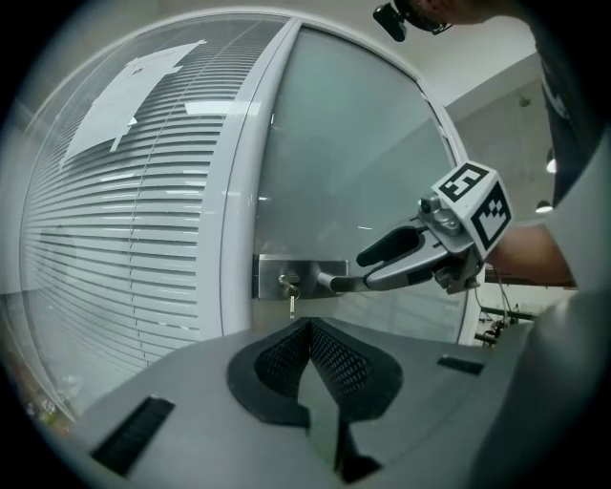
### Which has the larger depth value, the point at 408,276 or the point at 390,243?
Measured from the camera, the farther of the point at 408,276 and the point at 390,243 is the point at 390,243.

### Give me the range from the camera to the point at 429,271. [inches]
Relative to the camera, the point at 429,271 sits at a depth of 5.5 inches.

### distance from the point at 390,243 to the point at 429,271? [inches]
The segment joining the point at 390,243 and the point at 429,271 has a length of 2.9 inches.

